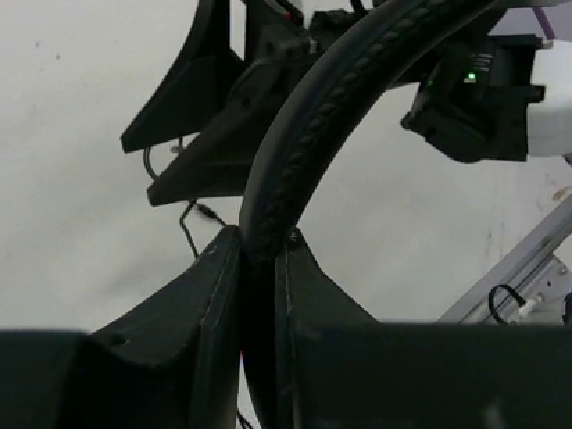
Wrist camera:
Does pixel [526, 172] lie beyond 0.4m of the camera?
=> yes
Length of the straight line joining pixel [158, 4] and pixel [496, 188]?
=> ~0.499m
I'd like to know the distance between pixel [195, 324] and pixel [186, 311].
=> ~0.006m
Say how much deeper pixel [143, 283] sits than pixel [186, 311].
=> ~0.450m
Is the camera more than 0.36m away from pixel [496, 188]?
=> yes
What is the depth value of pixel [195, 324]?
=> ~0.083m
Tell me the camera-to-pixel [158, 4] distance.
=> ~0.665m
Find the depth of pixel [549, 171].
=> ~0.764m
